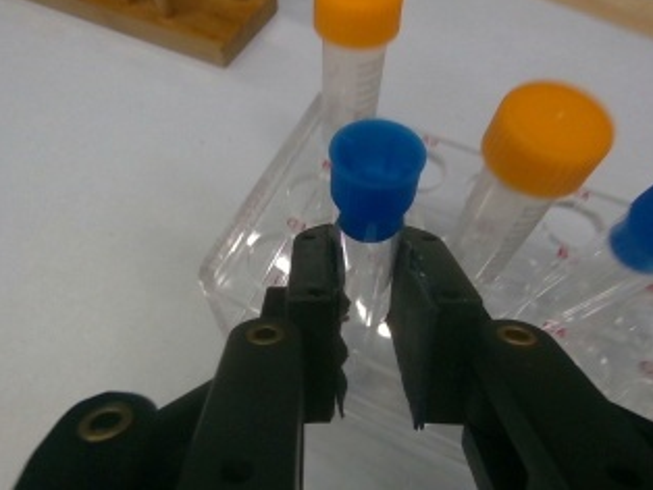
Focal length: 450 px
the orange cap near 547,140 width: 0.019 meters
